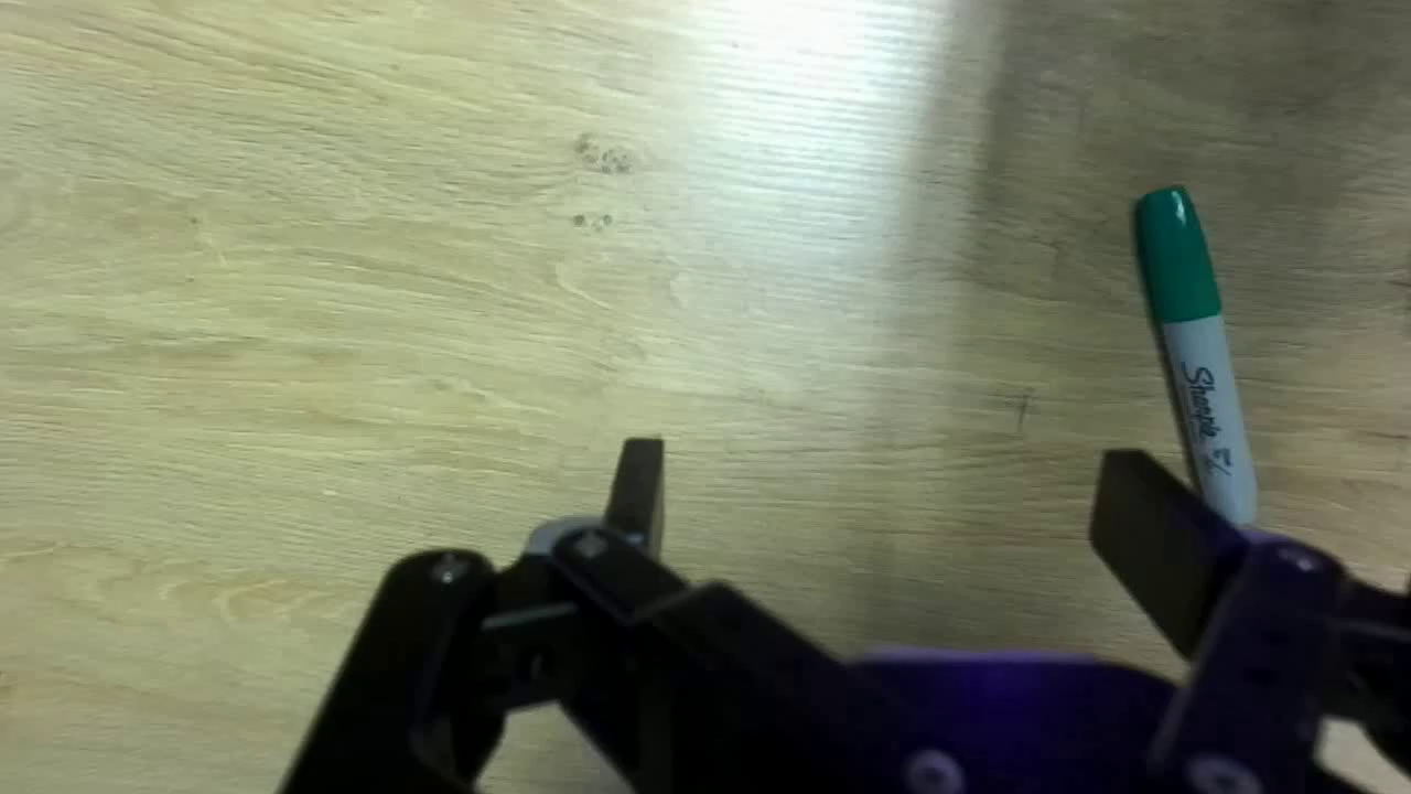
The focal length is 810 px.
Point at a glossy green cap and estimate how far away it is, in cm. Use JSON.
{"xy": [1173, 255], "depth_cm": 30.5}
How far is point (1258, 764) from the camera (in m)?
0.07
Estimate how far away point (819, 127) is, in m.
0.32
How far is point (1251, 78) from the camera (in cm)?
31.1
